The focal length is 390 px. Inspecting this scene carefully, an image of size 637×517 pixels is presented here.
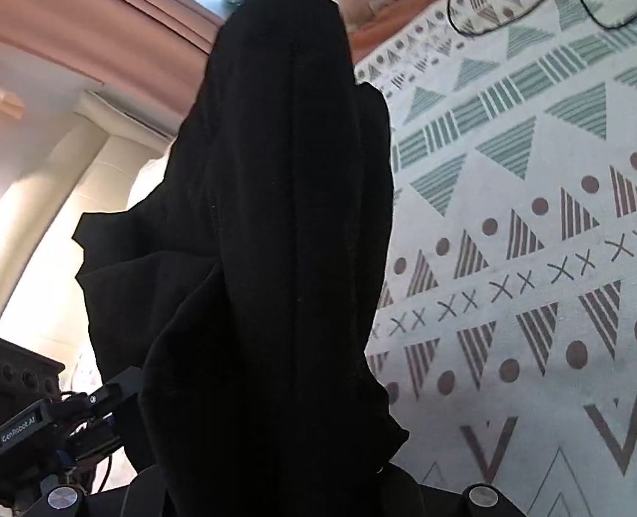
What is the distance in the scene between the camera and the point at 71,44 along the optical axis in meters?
1.38

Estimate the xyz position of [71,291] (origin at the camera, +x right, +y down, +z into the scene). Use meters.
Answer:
(-0.924, 0.104, 1.295)

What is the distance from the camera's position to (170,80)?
155.9 cm

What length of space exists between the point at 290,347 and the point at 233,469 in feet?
0.09

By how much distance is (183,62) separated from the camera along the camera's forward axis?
148.5 cm

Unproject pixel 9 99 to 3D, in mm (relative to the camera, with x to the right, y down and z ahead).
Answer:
(-1456, -837, 1398)

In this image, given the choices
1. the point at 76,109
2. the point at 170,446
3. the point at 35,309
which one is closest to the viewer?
the point at 170,446

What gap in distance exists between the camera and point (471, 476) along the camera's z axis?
0.18 meters

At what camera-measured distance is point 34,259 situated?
1.25 metres

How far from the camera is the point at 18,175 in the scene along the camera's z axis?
53.67 inches

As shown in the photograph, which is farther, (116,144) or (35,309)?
(116,144)

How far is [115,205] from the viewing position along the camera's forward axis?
5.262ft

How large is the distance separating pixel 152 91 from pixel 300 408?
189.3cm

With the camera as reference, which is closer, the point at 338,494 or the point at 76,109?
the point at 338,494

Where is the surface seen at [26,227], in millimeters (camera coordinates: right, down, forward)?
(-1154, -155, 1290)

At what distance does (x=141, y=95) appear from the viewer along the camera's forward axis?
5.324 feet

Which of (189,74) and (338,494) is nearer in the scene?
(338,494)

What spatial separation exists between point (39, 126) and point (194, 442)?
208.1cm

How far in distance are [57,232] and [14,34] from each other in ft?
3.58

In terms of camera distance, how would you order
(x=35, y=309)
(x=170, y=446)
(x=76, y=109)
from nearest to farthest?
(x=170, y=446) → (x=35, y=309) → (x=76, y=109)

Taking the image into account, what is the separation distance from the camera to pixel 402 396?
0.808 feet

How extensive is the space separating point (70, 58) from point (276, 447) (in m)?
2.04

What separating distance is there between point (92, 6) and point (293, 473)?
6.089 ft
